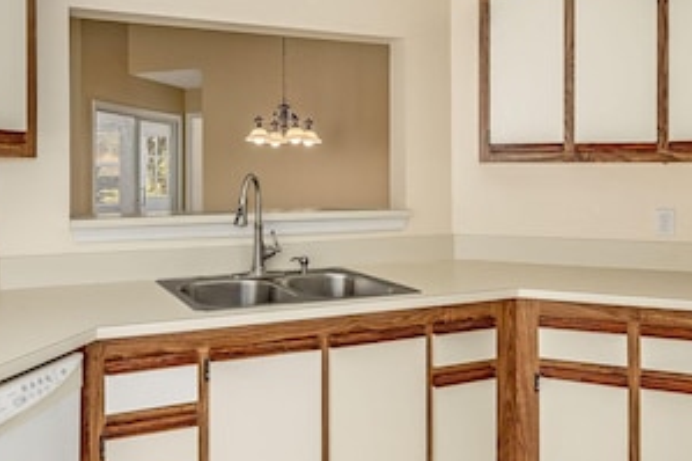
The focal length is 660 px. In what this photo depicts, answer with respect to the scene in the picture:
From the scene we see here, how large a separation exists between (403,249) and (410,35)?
95 centimetres

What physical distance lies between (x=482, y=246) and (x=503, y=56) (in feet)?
2.79

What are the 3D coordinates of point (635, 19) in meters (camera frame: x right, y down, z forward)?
(1.04, -0.79, 2.60)

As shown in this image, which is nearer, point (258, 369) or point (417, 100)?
point (258, 369)

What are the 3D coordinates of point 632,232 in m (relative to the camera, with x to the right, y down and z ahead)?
(1.16, -0.01, 3.00)

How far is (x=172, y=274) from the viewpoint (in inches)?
96.1

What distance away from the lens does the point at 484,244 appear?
10.2 ft

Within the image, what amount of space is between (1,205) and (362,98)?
10.9ft

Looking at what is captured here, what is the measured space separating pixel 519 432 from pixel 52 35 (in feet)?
7.11

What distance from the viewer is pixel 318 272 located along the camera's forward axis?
2635 mm

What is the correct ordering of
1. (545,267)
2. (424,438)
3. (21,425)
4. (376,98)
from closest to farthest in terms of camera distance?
(21,425)
(424,438)
(545,267)
(376,98)

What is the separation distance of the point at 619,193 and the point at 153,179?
10.2 ft

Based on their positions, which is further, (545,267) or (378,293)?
(545,267)

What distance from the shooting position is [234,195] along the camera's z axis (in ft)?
16.1

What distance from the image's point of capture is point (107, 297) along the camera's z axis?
2044 millimetres

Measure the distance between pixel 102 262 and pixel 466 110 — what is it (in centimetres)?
176

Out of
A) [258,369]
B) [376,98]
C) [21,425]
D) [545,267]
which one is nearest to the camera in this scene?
[21,425]

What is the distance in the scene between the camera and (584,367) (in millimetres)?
2443

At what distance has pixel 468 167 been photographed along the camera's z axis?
311 centimetres

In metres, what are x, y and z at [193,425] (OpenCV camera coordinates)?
(-0.44, 0.55, 1.87)

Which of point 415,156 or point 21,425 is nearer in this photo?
point 21,425

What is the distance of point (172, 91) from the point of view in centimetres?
484

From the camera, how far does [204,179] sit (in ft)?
16.4
